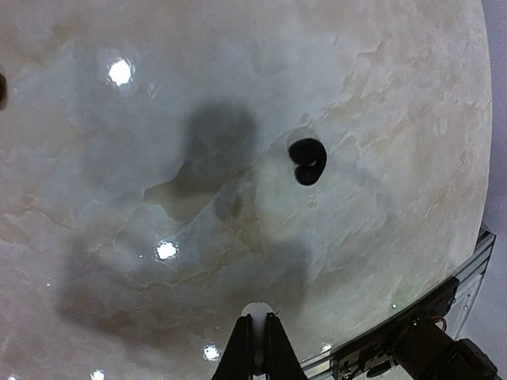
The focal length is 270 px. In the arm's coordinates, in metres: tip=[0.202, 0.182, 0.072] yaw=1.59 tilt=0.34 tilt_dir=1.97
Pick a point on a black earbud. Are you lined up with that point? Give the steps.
Black earbud: at (306, 152)
Going straight down, the gripper lands at: (258, 328)
Error right in the image ≈ 0.050 m
Error up in the image ≈ 0.053 m
Image right, in the arm's axes = (cos(yaw), sin(yaw)) = (cos(1.59), sin(1.59)) = (-0.019, 1.000)
Image up, in the arm's axes = (-sin(yaw), cos(yaw)) = (-1.000, -0.019)
Move = error right * image right + error up * image up = 0.050 * (-0.019, 1.000) + 0.053 * (-1.000, -0.019) = (-0.054, 0.049) m
Goal = tip + move = (0.202, 0.182) + (-0.054, 0.049) = (0.148, 0.231) m
Distance to move = sqrt((-0.054)^2 + 0.049^2) = 0.073 m
Lined up (within 0.02 m)? 0.073 >= 0.02, so no
